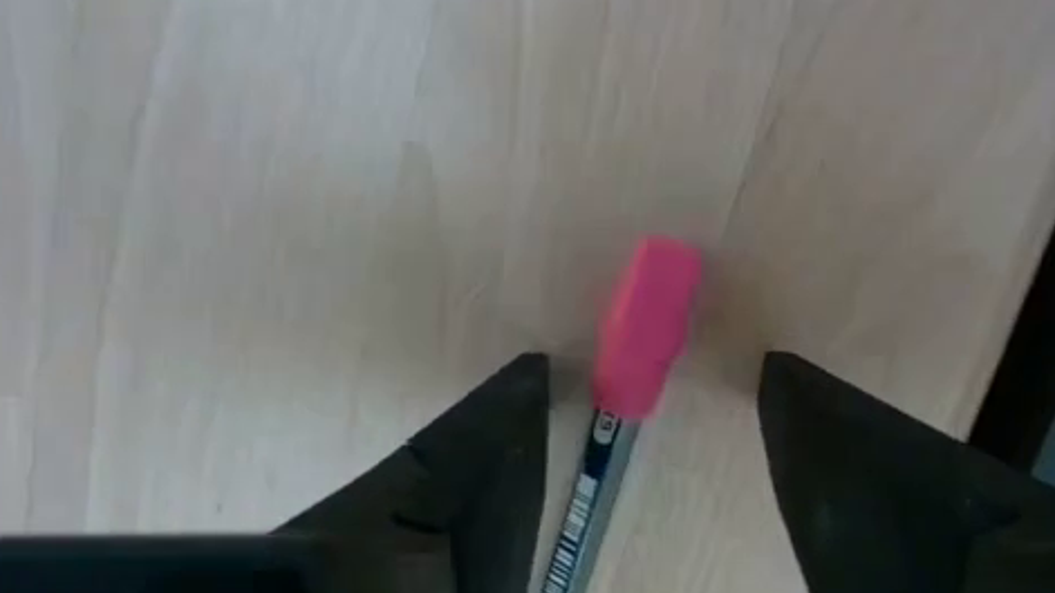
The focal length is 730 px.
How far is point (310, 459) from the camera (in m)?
0.11
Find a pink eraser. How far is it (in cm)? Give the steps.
Location: (648, 316)
Edges: (610, 410), (682, 241)
Size in pixels = √((682 − 610)² + (410 − 241)²) = 184 px
Actual size ≈ 2.7 cm
Distance from the camera = focal length × actual size / size in pixels = 730 × 2.7 / 184 = 10.7 cm
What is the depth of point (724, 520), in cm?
11.7
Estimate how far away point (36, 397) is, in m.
0.11
